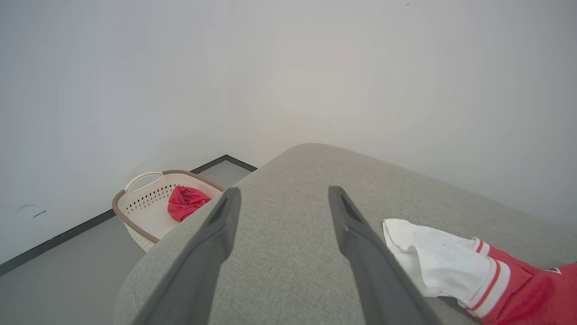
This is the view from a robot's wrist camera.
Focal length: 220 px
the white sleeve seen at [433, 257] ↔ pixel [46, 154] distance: 0.785 m
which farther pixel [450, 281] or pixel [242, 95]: Pixel [242, 95]
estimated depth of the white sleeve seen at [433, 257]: 0.233 m
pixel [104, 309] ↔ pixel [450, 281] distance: 0.650 m
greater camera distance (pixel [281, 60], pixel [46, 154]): Pixel [281, 60]
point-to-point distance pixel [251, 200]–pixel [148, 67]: 0.573 m
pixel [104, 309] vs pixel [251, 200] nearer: Pixel [251, 200]
